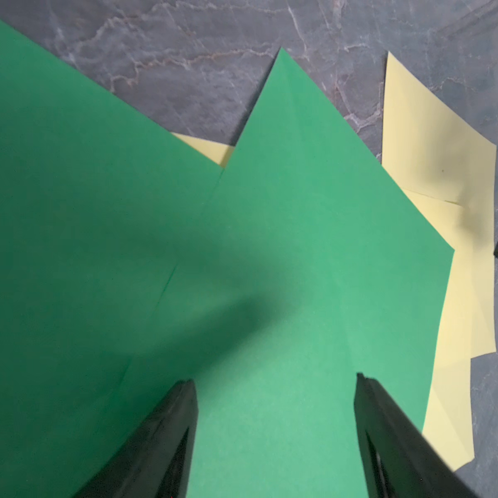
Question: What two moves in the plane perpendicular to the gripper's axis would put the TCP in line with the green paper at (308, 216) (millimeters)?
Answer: 18 mm to the right, then 38 mm up

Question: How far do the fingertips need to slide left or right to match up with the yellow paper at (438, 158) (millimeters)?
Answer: 128 mm to the right

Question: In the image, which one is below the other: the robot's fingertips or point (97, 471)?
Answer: Point (97, 471)

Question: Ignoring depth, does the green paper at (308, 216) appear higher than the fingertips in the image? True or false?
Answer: True

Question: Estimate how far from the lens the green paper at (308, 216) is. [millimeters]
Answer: 132 mm

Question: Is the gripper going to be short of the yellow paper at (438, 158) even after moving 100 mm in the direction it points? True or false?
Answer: True

